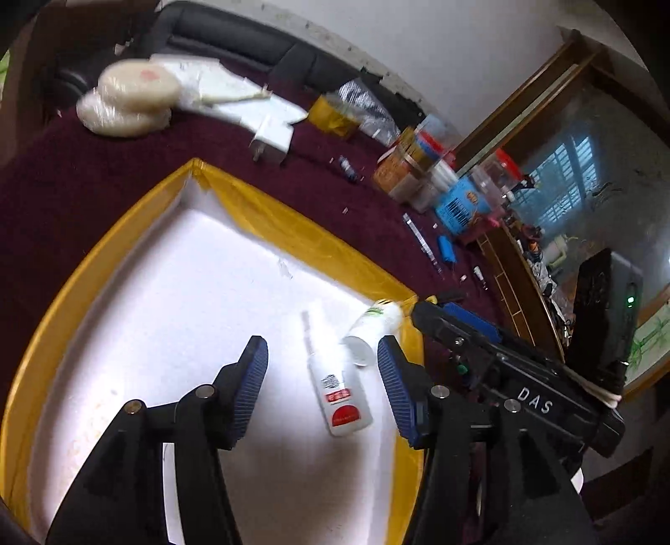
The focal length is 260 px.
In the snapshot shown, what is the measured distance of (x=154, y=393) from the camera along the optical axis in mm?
109

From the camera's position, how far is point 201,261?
0.556 feet

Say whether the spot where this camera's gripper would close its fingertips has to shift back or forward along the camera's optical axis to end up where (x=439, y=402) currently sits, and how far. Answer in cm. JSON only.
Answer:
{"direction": "back", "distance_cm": 6.0}

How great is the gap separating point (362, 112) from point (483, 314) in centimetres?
112.6

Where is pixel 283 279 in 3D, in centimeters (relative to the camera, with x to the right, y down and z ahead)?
(-3.1, 0.3, 20.5)

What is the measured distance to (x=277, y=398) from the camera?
0.493ft

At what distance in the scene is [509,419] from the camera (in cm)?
5.8

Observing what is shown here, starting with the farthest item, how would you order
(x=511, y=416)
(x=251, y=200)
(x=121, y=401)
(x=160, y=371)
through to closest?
1. (x=251, y=200)
2. (x=160, y=371)
3. (x=121, y=401)
4. (x=511, y=416)

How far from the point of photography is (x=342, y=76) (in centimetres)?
108.7

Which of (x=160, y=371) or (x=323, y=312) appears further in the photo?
(x=323, y=312)

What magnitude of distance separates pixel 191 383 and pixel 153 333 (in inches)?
1.46

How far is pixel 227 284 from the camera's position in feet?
0.568

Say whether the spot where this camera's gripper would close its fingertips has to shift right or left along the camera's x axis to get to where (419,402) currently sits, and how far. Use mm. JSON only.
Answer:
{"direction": "right", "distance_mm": 33}

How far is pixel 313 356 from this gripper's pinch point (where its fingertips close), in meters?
0.046

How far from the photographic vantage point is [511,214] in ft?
3.699

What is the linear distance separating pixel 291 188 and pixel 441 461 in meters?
0.288

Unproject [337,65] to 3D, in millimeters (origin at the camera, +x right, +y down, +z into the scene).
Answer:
(81, -1141, 1058)

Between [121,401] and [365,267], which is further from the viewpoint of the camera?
[365,267]

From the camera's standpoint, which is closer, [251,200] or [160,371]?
[160,371]

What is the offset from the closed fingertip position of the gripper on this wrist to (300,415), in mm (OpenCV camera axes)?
(-14, 57, 21)

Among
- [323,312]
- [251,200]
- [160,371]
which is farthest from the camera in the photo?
[323,312]

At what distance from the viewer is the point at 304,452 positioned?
5.43 inches

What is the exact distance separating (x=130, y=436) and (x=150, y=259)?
127mm

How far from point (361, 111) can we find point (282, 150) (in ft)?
3.585

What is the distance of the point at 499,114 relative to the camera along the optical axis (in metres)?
1.139

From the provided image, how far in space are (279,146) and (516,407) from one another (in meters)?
0.319

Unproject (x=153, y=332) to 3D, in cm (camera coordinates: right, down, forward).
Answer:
(-9.9, 3.3, 12.6)
